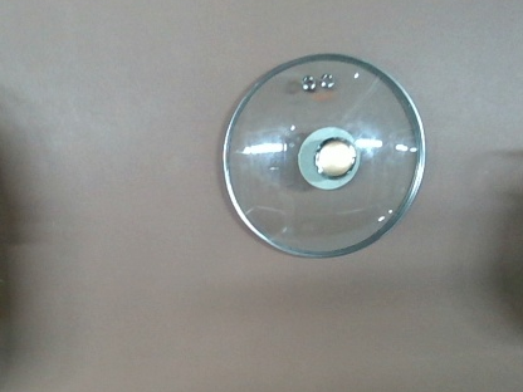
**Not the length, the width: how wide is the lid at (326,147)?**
Around 24.1 cm.

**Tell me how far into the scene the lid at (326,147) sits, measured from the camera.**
Around 53.2 cm.

